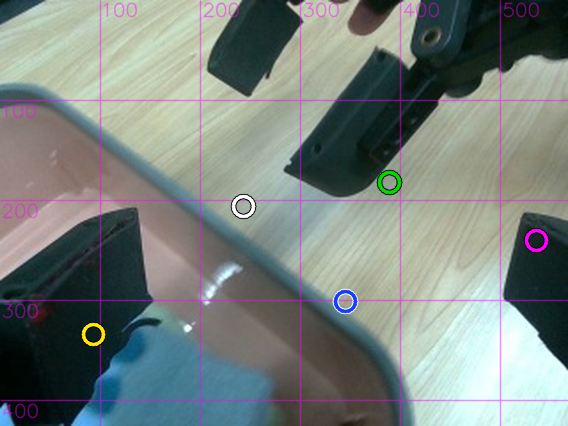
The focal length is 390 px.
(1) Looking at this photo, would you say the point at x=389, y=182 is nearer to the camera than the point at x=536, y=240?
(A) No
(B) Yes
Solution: A
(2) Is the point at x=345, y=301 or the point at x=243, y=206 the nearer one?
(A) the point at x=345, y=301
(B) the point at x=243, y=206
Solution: A
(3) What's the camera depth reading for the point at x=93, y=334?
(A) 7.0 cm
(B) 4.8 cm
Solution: A
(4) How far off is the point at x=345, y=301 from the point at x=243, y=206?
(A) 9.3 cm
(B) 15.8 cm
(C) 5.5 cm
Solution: A
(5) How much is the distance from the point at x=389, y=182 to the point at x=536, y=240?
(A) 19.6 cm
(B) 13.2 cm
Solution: A
